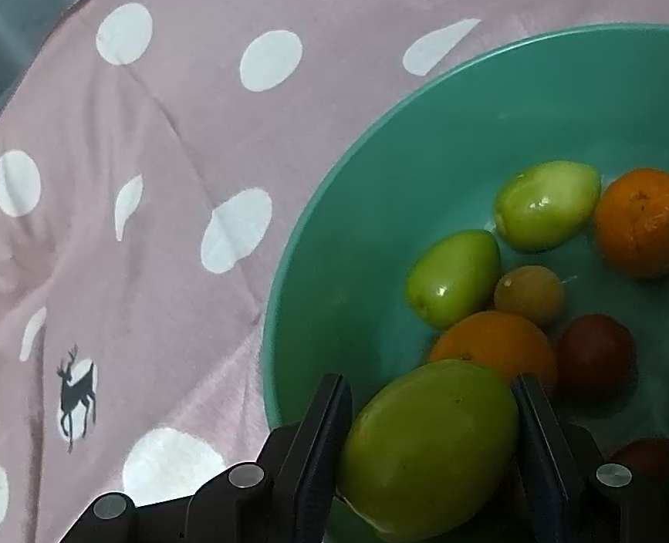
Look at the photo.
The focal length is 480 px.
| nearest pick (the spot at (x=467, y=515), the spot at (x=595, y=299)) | The spot at (x=467, y=515) |
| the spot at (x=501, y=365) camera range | 140 mm |
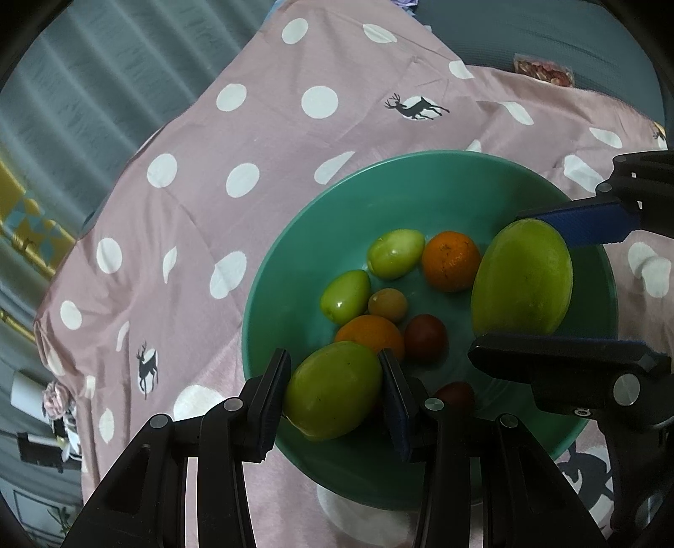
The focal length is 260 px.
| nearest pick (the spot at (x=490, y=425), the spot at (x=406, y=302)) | The spot at (x=490, y=425) |
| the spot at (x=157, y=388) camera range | 268 mm |
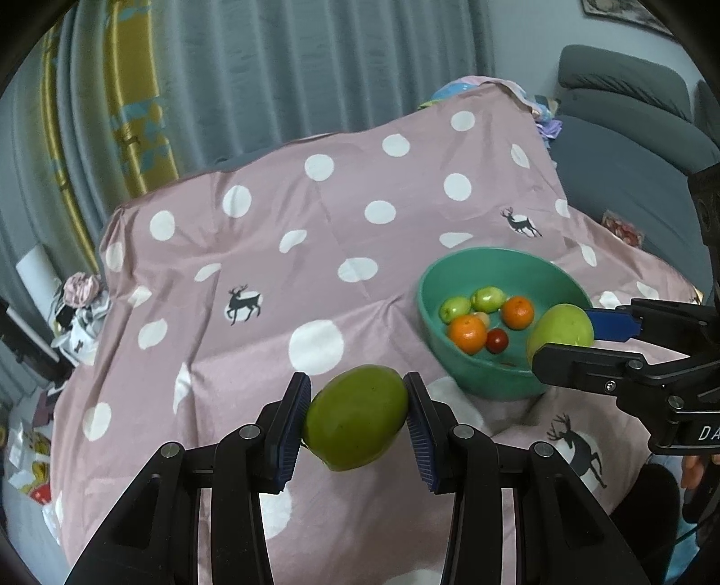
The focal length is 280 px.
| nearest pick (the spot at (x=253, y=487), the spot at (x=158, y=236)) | The spot at (x=253, y=487) |
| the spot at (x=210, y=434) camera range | 249 mm |
